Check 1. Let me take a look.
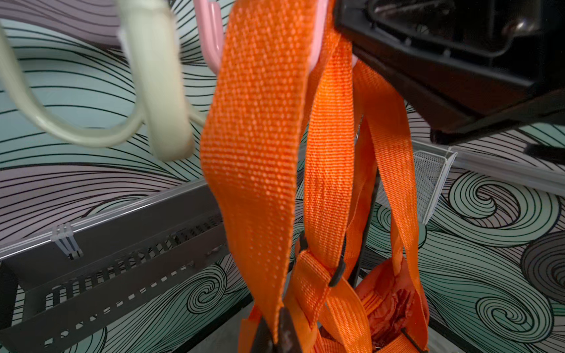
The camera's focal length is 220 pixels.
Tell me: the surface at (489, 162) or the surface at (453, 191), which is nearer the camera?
The surface at (489, 162).
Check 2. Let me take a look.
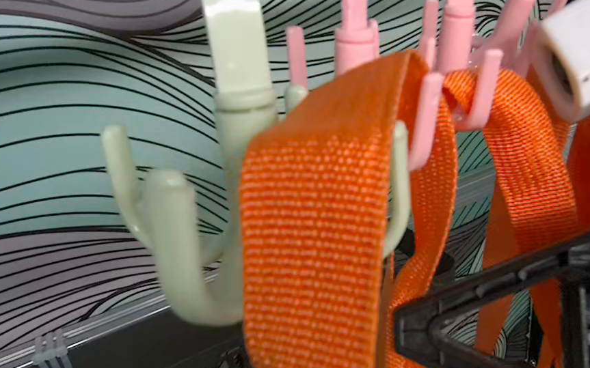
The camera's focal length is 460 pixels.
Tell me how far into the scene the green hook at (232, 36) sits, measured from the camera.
About 108 mm.
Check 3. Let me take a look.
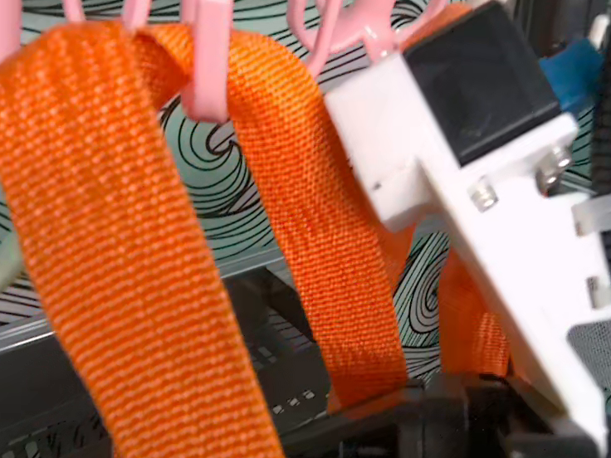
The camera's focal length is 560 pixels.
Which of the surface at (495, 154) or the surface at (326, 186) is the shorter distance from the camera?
The surface at (495, 154).
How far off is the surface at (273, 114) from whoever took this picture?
About 129 mm.
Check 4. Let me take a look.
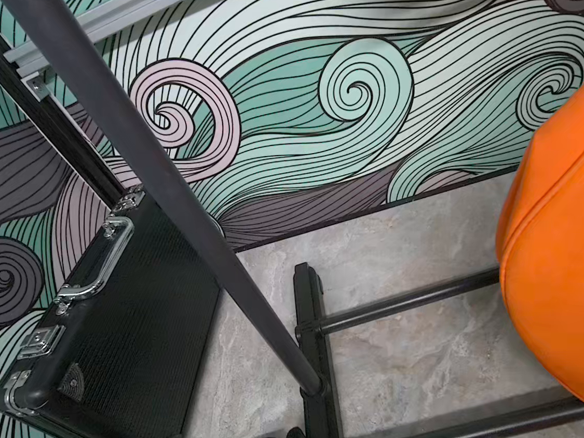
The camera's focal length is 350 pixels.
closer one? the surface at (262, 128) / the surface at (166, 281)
The surface at (166, 281).
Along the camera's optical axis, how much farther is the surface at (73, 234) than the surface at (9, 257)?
About 100 mm.
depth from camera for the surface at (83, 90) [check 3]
About 83 mm.
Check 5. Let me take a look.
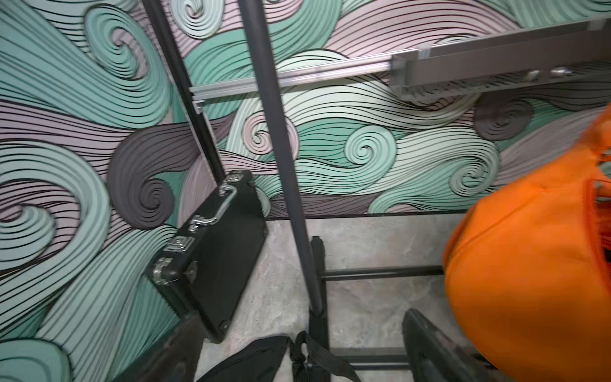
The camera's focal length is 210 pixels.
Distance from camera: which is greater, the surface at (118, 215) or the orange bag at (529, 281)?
The surface at (118, 215).
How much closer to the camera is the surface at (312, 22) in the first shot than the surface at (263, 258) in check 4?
579 mm.
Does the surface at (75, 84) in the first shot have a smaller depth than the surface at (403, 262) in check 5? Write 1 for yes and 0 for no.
1
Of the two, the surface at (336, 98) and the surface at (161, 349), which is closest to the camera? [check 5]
The surface at (161, 349).
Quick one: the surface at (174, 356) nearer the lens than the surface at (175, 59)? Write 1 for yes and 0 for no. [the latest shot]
1
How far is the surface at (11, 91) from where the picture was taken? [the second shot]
About 392 mm.
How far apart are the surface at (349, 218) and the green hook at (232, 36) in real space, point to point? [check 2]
About 52 mm.
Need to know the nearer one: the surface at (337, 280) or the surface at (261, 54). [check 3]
The surface at (261, 54).
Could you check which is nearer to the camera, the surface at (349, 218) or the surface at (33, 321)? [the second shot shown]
The surface at (349, 218).
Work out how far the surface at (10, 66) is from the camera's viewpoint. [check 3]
About 87 mm.
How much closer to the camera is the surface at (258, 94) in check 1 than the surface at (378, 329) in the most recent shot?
338 mm.
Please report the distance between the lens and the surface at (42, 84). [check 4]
About 538 mm.
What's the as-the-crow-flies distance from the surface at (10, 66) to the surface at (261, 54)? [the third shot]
About 53 mm.
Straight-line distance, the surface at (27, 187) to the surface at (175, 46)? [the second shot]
About 157 mm.
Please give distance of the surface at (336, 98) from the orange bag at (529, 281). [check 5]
About 462 mm.
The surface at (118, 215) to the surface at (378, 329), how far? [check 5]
About 513 mm.
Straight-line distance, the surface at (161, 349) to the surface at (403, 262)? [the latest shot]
About 536 mm.
